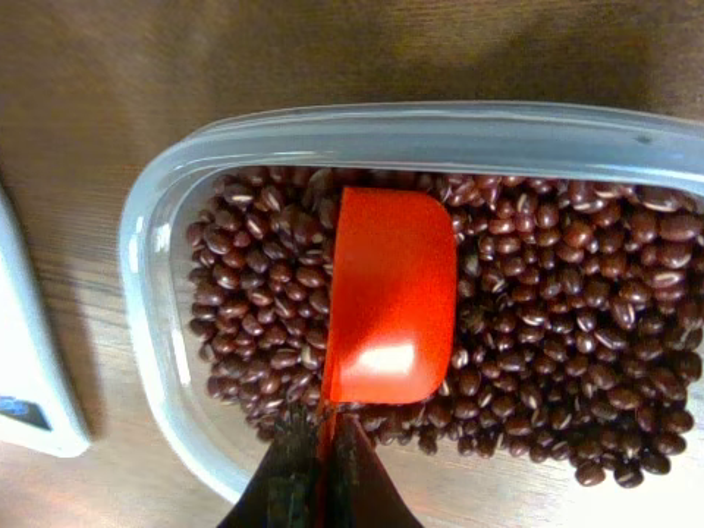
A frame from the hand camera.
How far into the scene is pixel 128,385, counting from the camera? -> 26.5 centimeters
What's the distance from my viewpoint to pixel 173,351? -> 14.2 centimeters
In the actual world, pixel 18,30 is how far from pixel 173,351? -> 17.3 centimeters
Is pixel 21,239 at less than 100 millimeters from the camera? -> No
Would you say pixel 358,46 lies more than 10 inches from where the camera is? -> No
